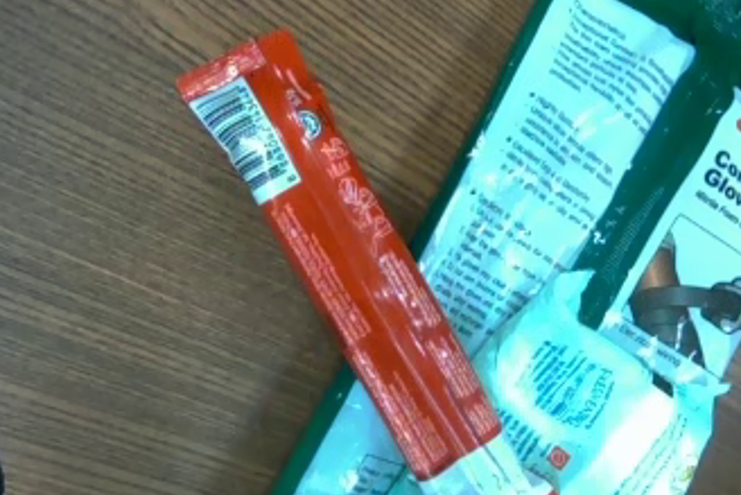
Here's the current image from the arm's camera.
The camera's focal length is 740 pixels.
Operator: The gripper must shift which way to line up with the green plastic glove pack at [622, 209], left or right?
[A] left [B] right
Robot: [B]
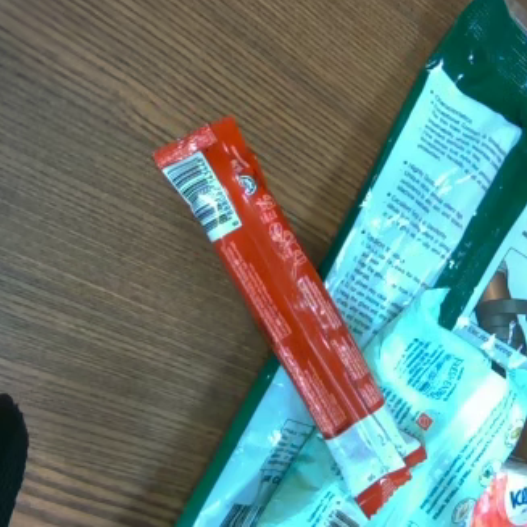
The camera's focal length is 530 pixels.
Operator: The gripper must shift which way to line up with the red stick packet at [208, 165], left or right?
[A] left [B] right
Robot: [A]
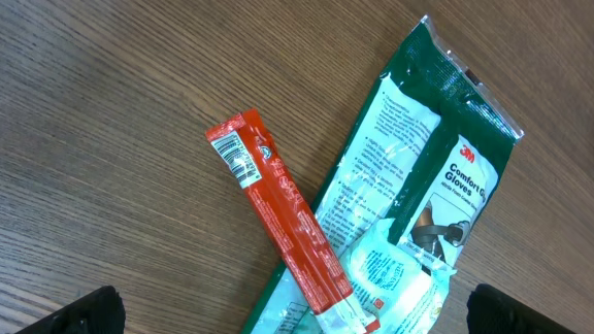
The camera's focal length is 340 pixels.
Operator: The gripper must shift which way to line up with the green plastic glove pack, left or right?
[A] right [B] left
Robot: [A]
